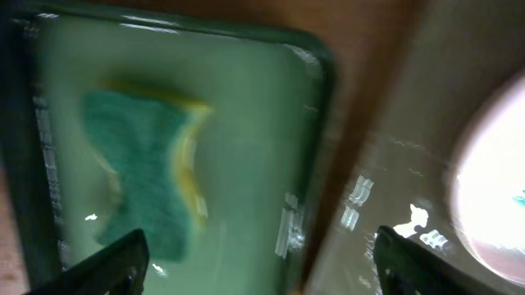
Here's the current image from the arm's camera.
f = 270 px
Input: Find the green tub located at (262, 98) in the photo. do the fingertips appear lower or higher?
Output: Lower.
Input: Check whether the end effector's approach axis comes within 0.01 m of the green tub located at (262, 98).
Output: No.
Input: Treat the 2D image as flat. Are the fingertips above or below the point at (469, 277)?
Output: Above.
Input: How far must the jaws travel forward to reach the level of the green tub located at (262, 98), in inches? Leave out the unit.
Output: 4.1
